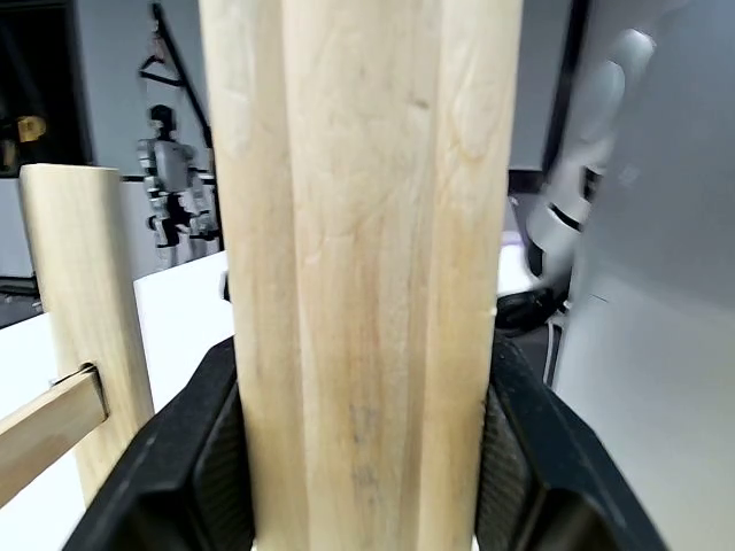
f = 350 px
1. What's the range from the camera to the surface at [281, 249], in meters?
Roughly 0.060 metres.
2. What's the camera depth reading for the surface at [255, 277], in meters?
Its depth is about 0.061 metres.
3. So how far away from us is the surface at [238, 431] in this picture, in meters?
That's 0.063 metres.
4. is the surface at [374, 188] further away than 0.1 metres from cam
nope
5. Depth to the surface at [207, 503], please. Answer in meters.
Somewhere near 0.054 metres.
